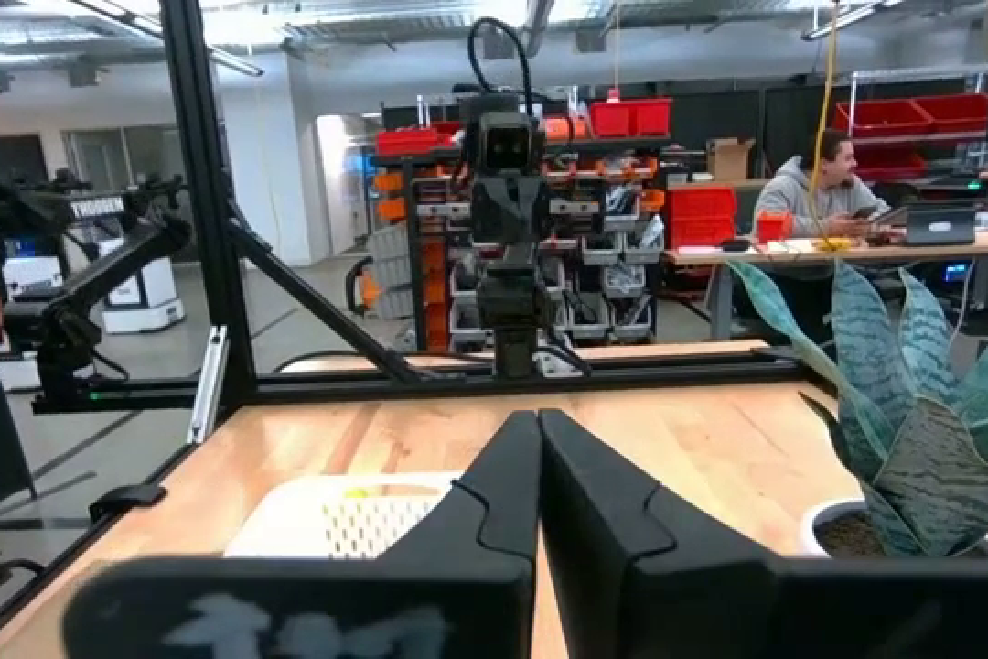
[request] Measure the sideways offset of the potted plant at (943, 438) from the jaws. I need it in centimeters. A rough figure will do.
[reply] Right: 17 cm.
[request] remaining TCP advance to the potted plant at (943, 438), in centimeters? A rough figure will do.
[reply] About 10 cm.
